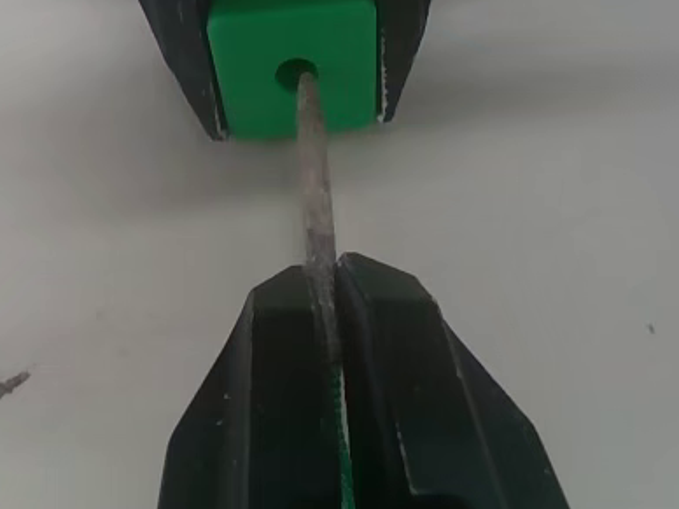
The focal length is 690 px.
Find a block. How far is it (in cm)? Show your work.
Position in the image: (293, 11)
Endpoints: (210, 40), (375, 20)
Size in the image = sqrt((375 - 210)^2 + (40 - 20)^2) = 166 px
Real size: about 2.8 cm
Depth = focal length * real size / size in the image = 690 * 2.8 / 166 = 11.6 cm
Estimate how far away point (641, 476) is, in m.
0.092
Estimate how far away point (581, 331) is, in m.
0.105
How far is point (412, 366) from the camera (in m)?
0.069
